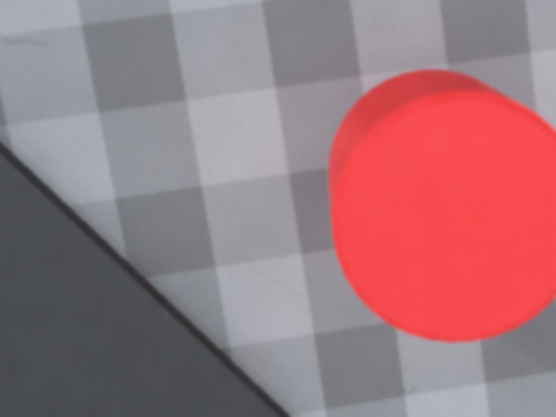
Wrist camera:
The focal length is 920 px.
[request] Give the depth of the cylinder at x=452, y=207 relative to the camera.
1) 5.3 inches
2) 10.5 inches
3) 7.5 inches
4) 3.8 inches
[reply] 1
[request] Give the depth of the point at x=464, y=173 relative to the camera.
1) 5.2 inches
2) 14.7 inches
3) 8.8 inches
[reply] 1
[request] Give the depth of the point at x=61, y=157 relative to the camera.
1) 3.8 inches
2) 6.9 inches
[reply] 2
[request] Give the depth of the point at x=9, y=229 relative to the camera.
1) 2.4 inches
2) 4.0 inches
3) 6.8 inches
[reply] 3
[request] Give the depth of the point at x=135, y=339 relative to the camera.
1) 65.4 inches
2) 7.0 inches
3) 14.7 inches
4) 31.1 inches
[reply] 2
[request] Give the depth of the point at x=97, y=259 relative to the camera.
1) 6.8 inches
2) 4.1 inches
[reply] 1
